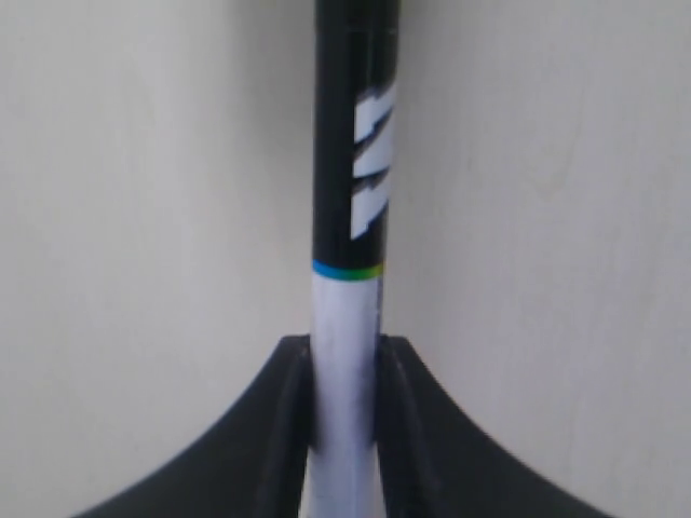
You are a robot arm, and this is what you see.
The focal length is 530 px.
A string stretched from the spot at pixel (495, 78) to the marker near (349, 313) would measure 70 millimeters.
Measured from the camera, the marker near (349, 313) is 96 millimeters away.
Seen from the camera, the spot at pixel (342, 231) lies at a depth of 91 millimeters.
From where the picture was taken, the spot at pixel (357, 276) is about 94 millimeters away.
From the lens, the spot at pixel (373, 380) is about 104 millimeters away.
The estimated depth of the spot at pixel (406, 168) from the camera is 142 millimeters.
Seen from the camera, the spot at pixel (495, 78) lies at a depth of 128 millimeters.
